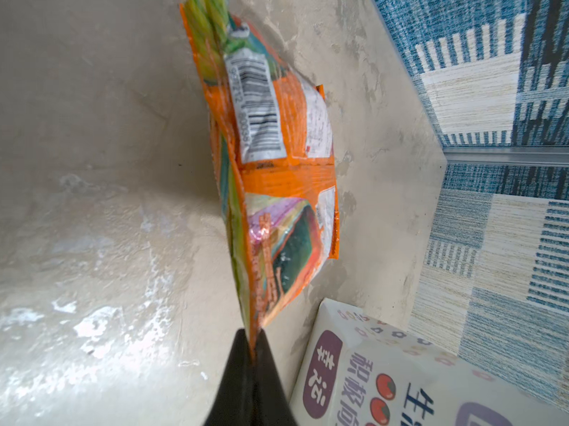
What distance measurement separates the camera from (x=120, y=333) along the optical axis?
112mm

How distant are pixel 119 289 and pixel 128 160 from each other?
0.195ft

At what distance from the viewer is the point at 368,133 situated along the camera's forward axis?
0.29 meters

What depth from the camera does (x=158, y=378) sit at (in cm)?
13.4

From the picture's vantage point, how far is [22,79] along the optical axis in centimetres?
7.1

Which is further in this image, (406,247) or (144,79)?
(406,247)

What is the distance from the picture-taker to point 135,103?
10.0 centimetres

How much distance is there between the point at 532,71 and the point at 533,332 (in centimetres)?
49.3

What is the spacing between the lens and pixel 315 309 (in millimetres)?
268

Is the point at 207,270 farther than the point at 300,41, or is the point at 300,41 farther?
the point at 300,41

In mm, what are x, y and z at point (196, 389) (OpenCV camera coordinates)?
(-60, 112, 158)

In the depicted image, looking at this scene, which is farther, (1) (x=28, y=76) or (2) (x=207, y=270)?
(2) (x=207, y=270)

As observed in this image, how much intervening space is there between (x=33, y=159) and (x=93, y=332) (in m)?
0.08

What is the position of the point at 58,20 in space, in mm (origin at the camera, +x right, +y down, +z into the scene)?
(-84, -68, 75)

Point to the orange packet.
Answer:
(277,176)

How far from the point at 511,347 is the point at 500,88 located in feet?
1.67

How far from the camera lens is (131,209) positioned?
0.349 ft

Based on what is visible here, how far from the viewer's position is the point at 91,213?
0.309 feet
